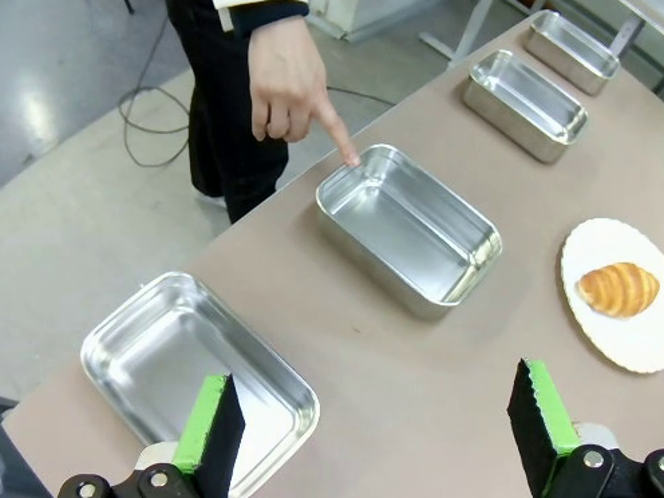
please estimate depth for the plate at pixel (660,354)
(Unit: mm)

Around 512 mm.

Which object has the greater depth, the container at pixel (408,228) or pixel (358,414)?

The container at pixel (408,228).

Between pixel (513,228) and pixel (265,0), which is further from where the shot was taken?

Pixel (513,228).

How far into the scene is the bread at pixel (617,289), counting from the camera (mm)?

Around 517 mm.

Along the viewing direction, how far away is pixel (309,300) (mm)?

Around 486 mm.

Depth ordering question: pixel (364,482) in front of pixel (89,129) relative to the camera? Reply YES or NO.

YES.

